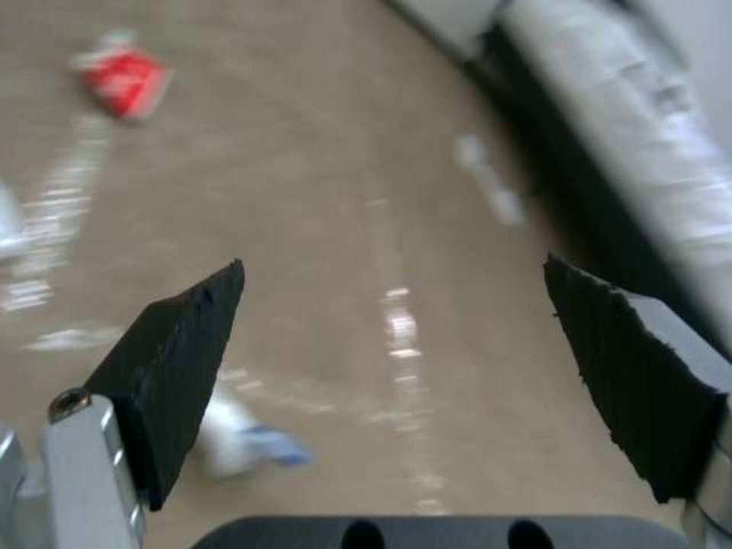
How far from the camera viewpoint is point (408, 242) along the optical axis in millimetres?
1032

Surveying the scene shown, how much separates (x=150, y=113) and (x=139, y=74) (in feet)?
0.217

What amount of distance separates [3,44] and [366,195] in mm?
749

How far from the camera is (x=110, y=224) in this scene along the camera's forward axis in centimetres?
55.0

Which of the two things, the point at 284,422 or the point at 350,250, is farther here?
the point at 350,250

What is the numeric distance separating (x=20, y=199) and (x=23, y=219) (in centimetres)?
2.7

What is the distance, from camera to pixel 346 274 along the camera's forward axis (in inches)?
32.82

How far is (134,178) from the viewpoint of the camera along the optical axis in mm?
618

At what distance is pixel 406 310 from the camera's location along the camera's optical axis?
894 mm

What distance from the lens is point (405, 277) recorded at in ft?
3.144

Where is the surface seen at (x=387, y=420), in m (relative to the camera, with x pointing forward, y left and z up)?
(0.694, -0.037, -0.208)

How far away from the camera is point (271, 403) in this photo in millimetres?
565

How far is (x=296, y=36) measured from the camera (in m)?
1.354

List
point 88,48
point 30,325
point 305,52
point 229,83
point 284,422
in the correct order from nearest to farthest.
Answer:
point 30,325 → point 284,422 → point 88,48 → point 229,83 → point 305,52

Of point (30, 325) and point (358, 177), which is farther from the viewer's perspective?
point (358, 177)

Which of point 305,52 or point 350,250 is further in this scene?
point 305,52

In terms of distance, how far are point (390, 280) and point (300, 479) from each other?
1.516 ft

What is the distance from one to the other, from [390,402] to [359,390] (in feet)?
0.233

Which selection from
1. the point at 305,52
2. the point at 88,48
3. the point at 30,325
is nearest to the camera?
the point at 30,325

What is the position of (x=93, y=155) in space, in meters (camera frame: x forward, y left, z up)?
(0.591, 0.444, 0.142)

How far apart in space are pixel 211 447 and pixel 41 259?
28.6cm

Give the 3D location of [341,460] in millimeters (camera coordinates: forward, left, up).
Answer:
(590, 42, -226)

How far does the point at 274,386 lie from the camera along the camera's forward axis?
0.584m
